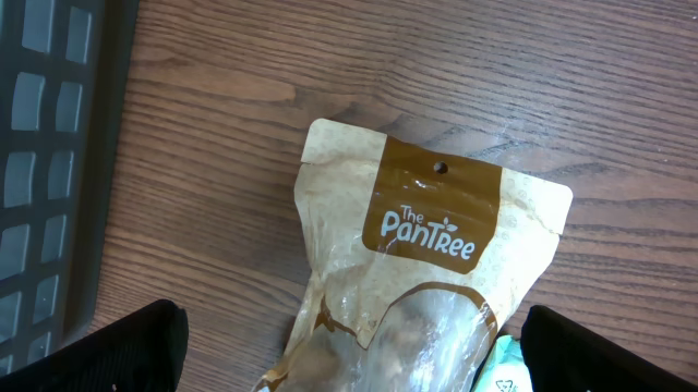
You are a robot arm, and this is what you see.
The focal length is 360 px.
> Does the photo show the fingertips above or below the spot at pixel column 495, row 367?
Above
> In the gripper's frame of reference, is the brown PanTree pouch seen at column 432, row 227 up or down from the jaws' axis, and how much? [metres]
0.022m down
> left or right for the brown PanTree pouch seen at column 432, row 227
Right
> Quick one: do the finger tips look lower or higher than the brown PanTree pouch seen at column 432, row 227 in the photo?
Lower
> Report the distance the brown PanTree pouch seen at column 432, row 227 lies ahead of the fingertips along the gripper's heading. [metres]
0.086m
